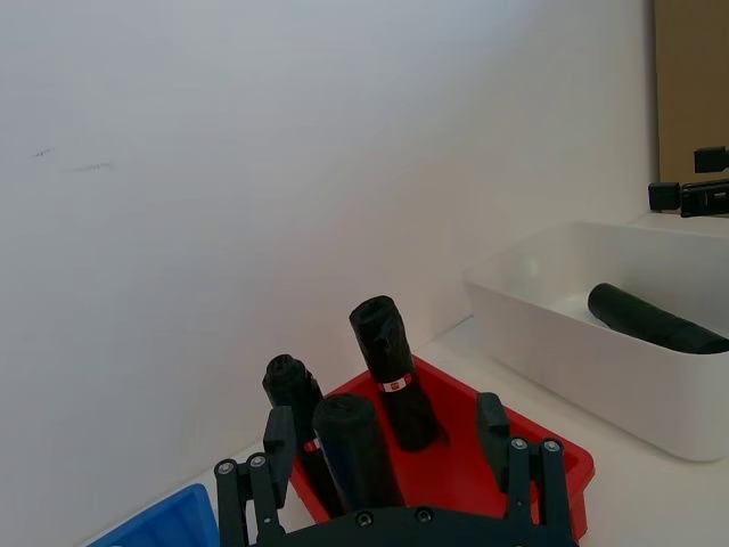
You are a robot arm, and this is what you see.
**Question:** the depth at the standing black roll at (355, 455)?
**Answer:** Estimated at 10.6 in.

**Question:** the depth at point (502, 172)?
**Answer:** Estimated at 25.5 in.

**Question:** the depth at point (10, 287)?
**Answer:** Estimated at 15.3 in.

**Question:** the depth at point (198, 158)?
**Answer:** Estimated at 17.6 in.

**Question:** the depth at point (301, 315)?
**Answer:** Estimated at 20.9 in.

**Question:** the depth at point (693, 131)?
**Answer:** Estimated at 29.1 in.

